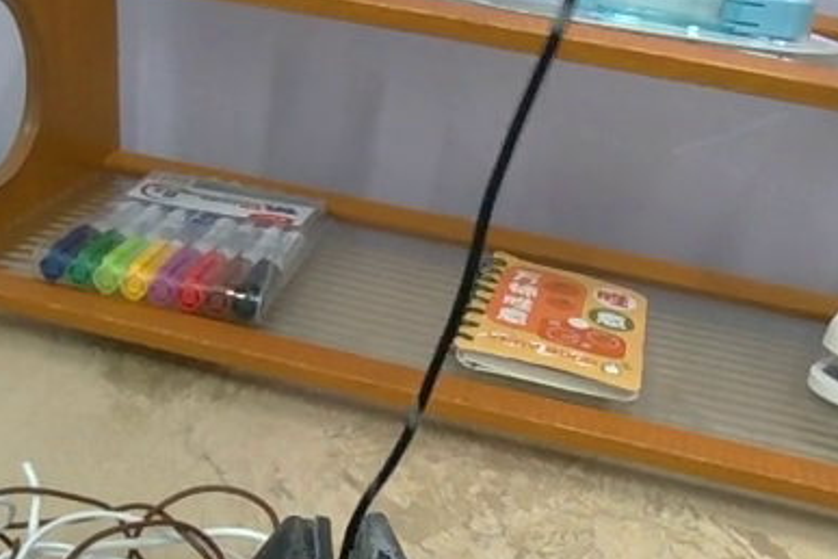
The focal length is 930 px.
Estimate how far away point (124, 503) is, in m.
0.317
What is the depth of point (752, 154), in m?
0.503
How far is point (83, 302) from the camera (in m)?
0.398
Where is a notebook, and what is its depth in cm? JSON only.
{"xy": [553, 326], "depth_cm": 42.1}
